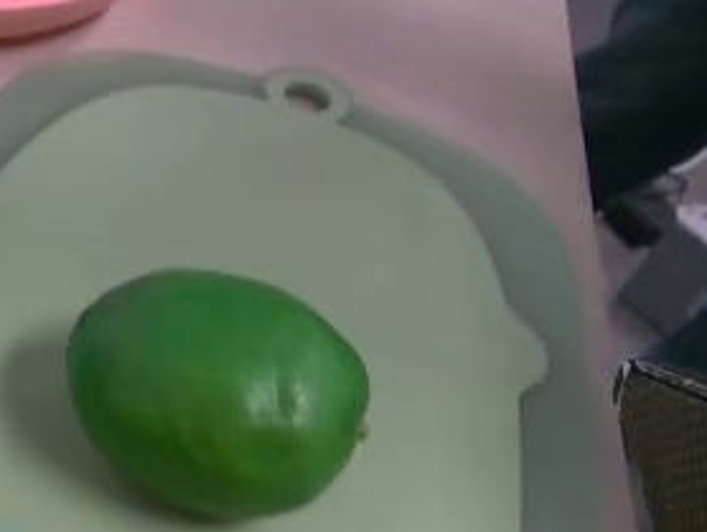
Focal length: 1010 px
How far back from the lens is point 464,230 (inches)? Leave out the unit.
12.0
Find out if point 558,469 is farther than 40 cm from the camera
No
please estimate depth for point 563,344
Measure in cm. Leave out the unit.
27.6
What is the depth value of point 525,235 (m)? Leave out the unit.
0.312
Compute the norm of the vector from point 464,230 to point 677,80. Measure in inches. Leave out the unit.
33.6
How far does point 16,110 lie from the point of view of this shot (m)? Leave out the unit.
0.289
